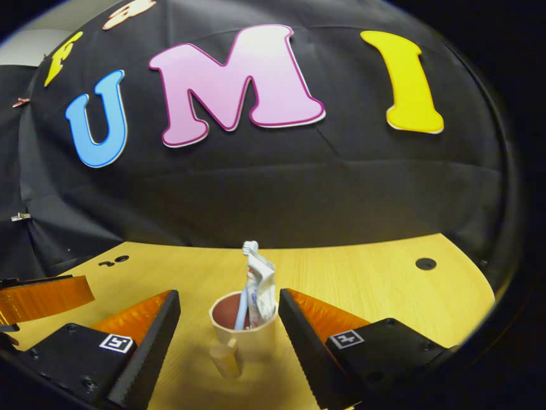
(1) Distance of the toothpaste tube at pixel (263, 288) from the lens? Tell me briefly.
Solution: I'd say 0.165 metres.
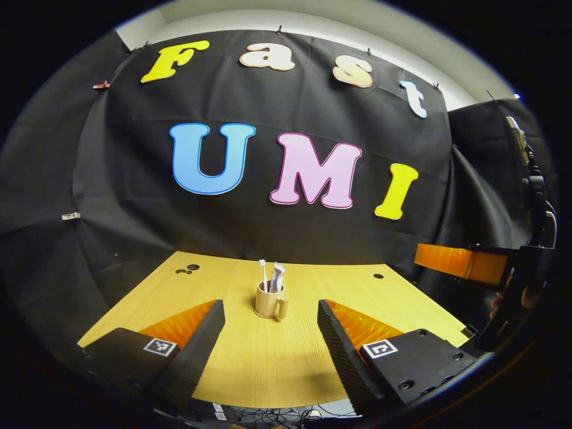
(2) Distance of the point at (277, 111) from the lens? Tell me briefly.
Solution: I'd say 0.645 metres.
